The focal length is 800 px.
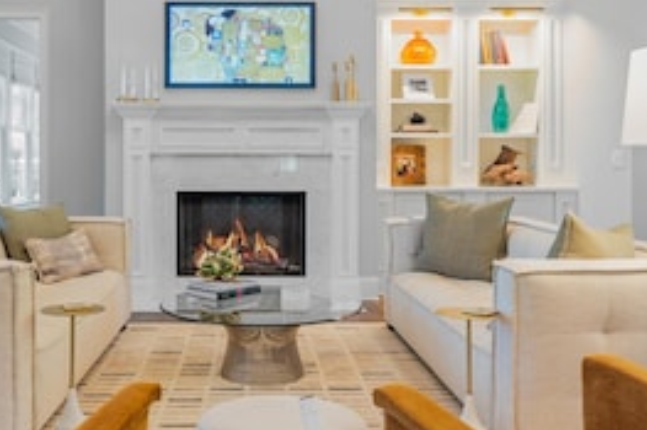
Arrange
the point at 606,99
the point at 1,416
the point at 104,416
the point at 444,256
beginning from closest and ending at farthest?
the point at 104,416 → the point at 1,416 → the point at 444,256 → the point at 606,99

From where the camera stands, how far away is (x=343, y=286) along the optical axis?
5.98m

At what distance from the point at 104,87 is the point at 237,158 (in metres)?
1.33

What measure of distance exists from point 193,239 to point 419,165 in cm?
195

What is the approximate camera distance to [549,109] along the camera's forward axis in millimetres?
6543

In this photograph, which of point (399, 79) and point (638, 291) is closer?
point (638, 291)

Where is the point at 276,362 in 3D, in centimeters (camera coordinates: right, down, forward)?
(-24, 71, 387)

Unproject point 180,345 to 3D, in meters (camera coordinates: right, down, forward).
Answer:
(-0.80, 0.72, 4.41)

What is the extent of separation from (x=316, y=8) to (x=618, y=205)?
257cm

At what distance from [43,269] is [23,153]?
5.31 metres

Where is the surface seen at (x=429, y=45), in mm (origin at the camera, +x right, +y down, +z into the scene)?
(843, -1386, 6478)

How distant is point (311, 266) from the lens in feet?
19.6

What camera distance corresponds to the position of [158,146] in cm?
581

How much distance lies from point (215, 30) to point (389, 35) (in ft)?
4.83

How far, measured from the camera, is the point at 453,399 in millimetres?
3534

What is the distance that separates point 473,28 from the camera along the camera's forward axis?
6437 millimetres

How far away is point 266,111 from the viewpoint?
5.90m

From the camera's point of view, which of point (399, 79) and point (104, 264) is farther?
point (399, 79)

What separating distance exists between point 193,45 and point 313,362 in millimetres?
2836

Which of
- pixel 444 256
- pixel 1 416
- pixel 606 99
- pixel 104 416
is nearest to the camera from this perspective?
pixel 104 416

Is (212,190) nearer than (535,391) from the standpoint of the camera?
No

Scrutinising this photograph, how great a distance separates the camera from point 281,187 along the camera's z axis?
5936mm

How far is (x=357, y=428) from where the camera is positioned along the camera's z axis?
6.36ft
